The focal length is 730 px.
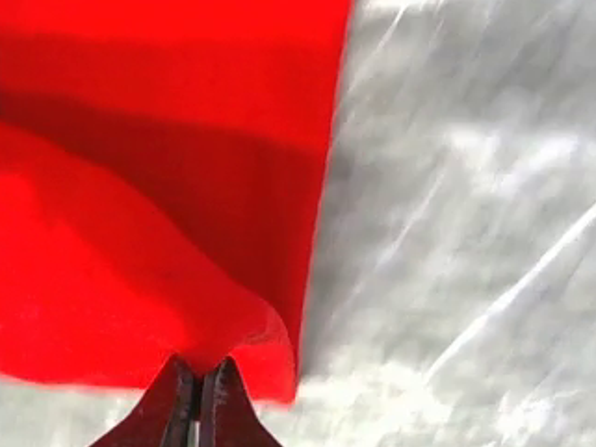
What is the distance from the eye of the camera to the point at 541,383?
0.254 metres

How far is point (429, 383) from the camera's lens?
0.844 feet

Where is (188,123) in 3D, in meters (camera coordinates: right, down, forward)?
(-0.032, -0.029, 0.213)

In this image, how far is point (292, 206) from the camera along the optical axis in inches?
8.83

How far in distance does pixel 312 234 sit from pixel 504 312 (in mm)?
68

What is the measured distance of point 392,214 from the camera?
22.8cm

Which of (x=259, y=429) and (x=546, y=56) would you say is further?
(x=546, y=56)

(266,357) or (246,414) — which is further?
(266,357)

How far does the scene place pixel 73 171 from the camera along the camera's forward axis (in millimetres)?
197

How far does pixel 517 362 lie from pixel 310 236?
85 millimetres

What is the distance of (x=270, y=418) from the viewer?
270 mm

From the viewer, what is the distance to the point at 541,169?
218mm

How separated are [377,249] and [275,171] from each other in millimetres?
42

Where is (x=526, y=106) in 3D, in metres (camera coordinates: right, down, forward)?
(0.062, -0.032, 0.209)

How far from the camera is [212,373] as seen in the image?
0.426ft

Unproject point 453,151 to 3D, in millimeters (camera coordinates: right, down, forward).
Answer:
(44, -20, 217)

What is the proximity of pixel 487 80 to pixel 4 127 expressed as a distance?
0.137m

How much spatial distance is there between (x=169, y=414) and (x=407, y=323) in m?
0.151

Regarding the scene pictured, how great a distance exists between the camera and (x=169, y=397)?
0.373 ft

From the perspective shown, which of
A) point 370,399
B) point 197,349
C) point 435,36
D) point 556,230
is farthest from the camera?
point 370,399

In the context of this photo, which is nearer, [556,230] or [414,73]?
[414,73]

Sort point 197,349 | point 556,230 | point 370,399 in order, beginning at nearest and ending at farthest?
point 197,349 < point 556,230 < point 370,399

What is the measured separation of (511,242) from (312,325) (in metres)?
0.069
